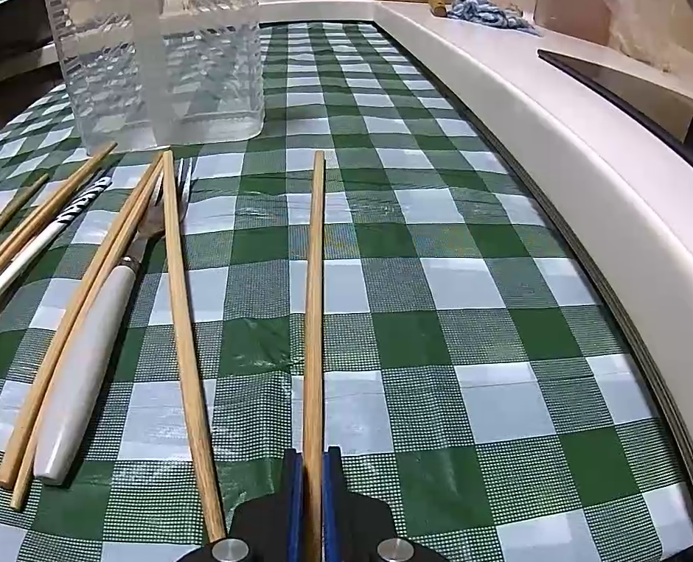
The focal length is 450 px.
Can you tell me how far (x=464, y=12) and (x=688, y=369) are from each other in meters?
0.577

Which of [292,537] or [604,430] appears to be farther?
[604,430]

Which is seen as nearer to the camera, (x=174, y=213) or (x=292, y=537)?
(x=292, y=537)

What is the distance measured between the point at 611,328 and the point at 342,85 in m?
0.335

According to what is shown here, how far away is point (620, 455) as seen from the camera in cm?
12.9

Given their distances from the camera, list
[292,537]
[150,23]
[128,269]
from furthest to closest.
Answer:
[150,23] > [128,269] > [292,537]

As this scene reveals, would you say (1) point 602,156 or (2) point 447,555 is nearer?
(2) point 447,555

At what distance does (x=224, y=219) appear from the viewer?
223 mm

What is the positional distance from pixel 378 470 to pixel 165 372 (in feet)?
0.272

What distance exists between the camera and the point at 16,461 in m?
0.113

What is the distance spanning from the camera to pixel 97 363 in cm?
14.2

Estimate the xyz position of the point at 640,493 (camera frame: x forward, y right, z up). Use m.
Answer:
(0.117, 0.102, -0.066)

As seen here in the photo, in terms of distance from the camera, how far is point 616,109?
0.266 meters

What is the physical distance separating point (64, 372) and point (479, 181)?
23.7 centimetres

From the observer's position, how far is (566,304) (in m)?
0.185

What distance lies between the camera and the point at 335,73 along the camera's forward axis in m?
0.445

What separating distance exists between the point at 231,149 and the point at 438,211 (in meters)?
0.146

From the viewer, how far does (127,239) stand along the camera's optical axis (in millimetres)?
209

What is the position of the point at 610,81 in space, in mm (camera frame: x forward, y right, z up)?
(314, 226, 180)

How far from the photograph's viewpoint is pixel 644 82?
1.205 ft

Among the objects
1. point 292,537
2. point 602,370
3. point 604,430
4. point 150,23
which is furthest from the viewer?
point 150,23

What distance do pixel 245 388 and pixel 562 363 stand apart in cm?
11.9

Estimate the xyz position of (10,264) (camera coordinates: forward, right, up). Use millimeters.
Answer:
(187, -171, 16)
